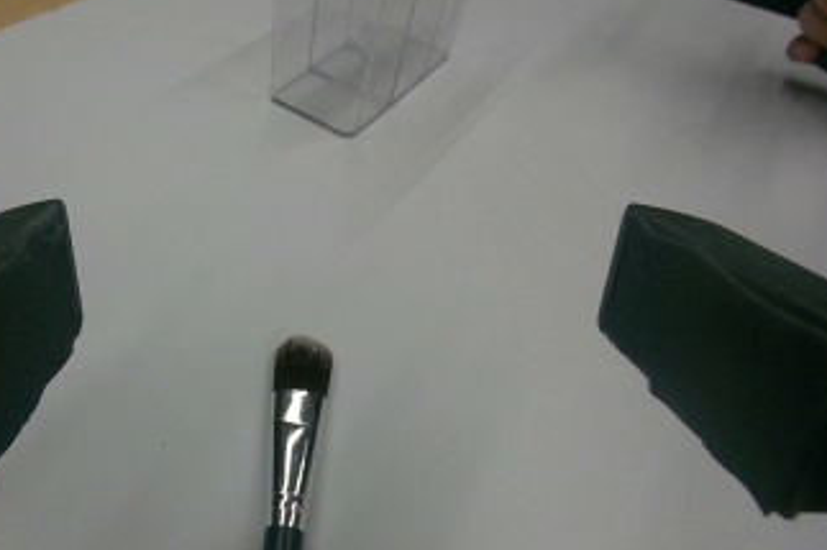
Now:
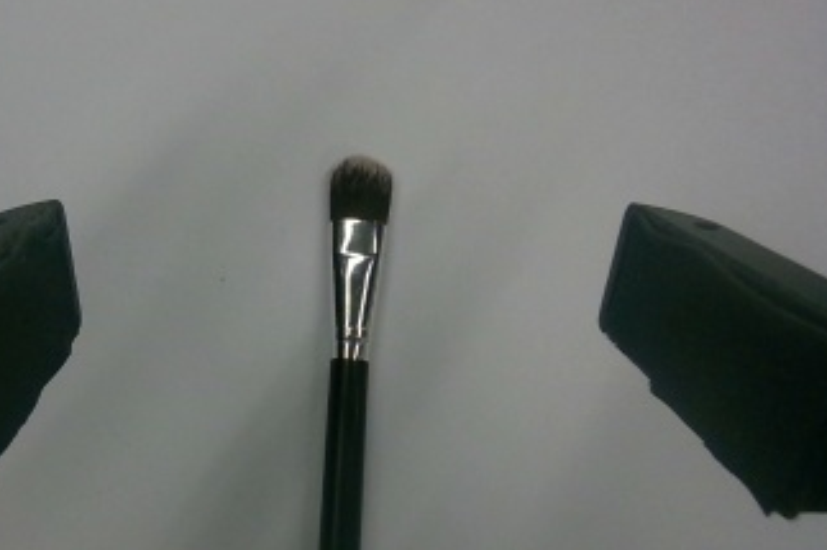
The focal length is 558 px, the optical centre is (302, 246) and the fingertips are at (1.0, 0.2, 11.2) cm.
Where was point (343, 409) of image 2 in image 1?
out of view
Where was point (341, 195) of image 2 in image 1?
[285, 369]
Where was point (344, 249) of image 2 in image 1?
[285, 417]
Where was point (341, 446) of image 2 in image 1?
out of view
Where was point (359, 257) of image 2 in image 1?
[299, 426]
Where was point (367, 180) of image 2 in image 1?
[309, 356]
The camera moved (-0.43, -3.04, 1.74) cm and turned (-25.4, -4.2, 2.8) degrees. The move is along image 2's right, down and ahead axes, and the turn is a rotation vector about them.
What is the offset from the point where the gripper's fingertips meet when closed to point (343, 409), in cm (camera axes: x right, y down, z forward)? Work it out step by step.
In image 1: out of view, so can't triangulate
Depth ≈ 16.8 cm
Right of the camera = (x - centre x) · depth / focal length = (343 - 302) · 16.8 / 558 = 1.2 cm
Down from the camera = (y - centre y) · depth / focal length = (409 - 246) · 16.8 / 558 = 4.9 cm
From the fingertips = (right, down, depth) - fingertips = (1.2, 4.9, 16.8) - (1.0, 0.2, 11.2) = (0.2, 4.7, 5.6) cm
Between the fingers? no
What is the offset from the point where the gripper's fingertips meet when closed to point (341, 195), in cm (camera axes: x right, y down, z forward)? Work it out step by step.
In image 1: (285, 369)
Lens distortion: small
With the camera's turn undone = (285, 369) rotated by (25.4, 4.2, -2.8) degrees = (326, 117)
Shift in y = 117 - 195 = -78 px
Pixels from centre = 117 - 246 = -129 px
Depth = (focal length · move down - pixels from centre · move ahead) / shift = (558 · (-3.04) - (-129) · 1.74) / (-78) = (-1696.32 - (-224.46)) / (-78) = -1471.86 / (-78) = 18.9 cm
Right of the camera = (x - centre x) · depth / focal length = (341 - 302) · 18.9 / 558 = 1.3 cm
Down from the camera = (y - centre y) · depth / focal length = (195 - 246) · 18.9 / 558 = -1.7 cm
From the fingertips = (right, down, depth) - fingertips = (1.3, -1.7, 18.9) - (1.0, 0.2, 11.2) = (0.3, -1.9, 7.7) cm
Between the fingers? no
